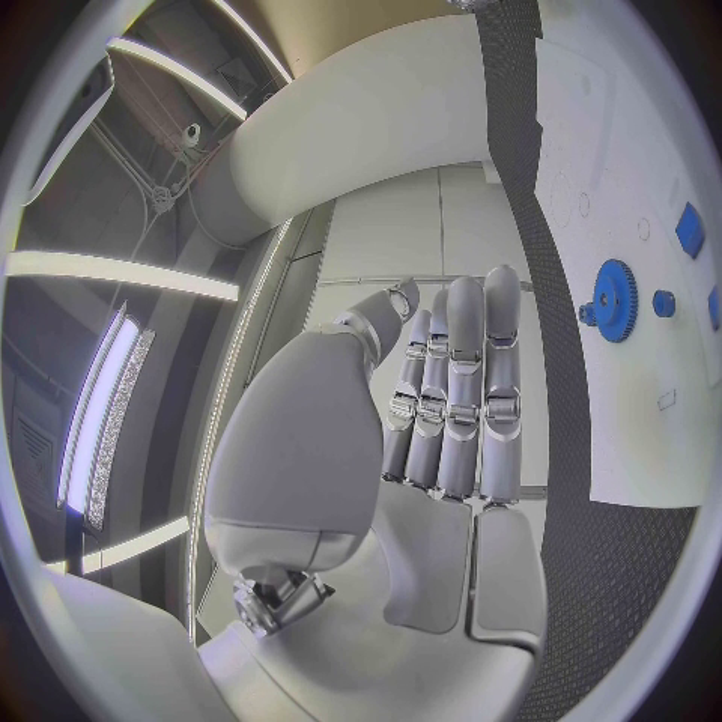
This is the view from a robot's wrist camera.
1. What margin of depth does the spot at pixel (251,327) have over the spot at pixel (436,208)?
29.2 centimetres
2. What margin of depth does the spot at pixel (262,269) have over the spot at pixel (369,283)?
26.6 centimetres
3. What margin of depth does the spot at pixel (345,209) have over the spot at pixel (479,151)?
52.2 centimetres
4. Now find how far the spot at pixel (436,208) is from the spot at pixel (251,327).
135.1 centimetres
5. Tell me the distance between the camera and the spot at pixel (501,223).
87.6 centimetres
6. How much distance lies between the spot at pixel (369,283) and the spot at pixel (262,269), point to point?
81.4 centimetres
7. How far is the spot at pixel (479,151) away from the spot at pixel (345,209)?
87.3 centimetres
